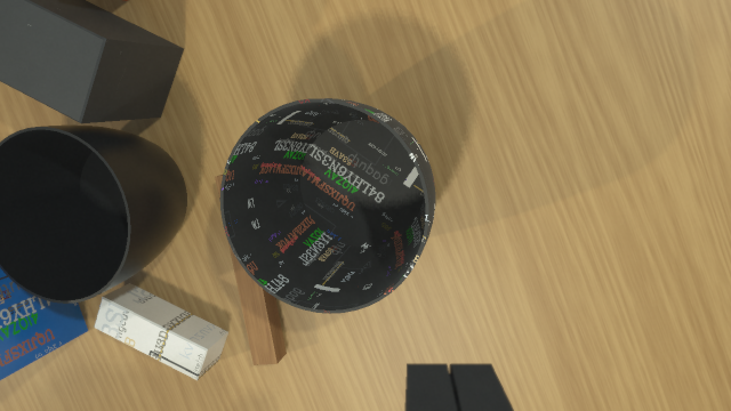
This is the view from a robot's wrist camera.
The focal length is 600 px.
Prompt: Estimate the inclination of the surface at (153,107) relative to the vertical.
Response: 0°

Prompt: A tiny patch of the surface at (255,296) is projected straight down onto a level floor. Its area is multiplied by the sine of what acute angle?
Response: 90°

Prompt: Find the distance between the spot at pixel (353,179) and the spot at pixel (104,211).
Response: 14.3 centimetres

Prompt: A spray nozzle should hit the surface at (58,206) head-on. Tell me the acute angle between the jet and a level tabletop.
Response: 13°

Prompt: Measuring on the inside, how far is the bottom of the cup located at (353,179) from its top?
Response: 6.4 centimetres

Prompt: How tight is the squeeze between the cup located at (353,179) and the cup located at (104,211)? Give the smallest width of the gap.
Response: 4.5 centimetres

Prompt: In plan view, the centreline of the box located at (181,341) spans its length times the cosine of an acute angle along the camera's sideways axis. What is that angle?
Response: 21°

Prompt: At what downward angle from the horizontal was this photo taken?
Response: 72°

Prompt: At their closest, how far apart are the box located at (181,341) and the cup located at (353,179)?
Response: 7.4 centimetres

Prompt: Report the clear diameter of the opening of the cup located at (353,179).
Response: 8.3 centimetres

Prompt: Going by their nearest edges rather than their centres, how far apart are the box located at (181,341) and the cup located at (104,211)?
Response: 1.4 centimetres

